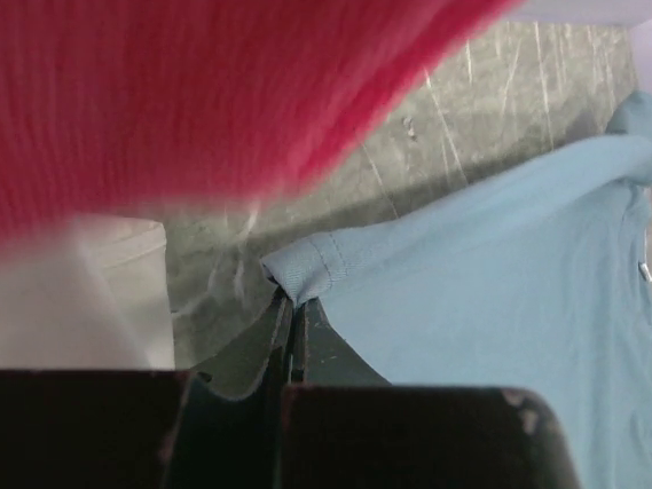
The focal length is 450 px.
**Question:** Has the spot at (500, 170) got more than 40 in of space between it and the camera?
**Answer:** no

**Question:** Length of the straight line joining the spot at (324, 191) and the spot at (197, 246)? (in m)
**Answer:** roughly 0.094 m

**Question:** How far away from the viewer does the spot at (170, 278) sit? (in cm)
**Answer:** It's about 22.1 cm away.

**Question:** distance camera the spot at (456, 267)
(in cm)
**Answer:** 32.1 cm or so.

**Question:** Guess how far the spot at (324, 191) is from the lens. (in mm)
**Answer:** About 289 mm from the camera.

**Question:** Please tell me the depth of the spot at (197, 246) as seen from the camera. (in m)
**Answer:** I'd say 0.232 m.

